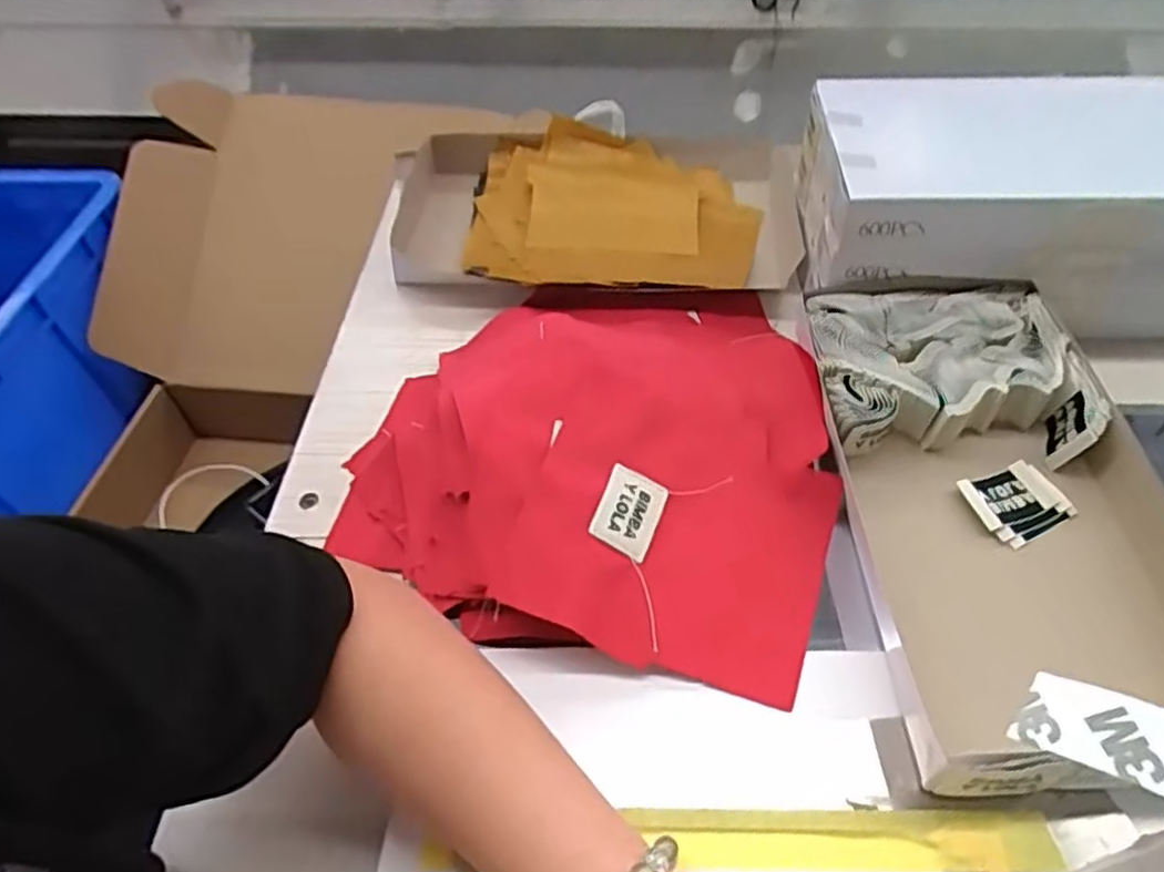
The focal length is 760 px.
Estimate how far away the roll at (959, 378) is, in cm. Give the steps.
Endpoints: (826, 397), (1101, 388)
Real size: about 17.7 cm
Size in the image = sqrt((1101 - 826)^2 + (397 - 388)^2) = 275 px
Distance from the camera = focal length * real size / size in the image = 760 * 17.7 / 275 = 48.9 cm
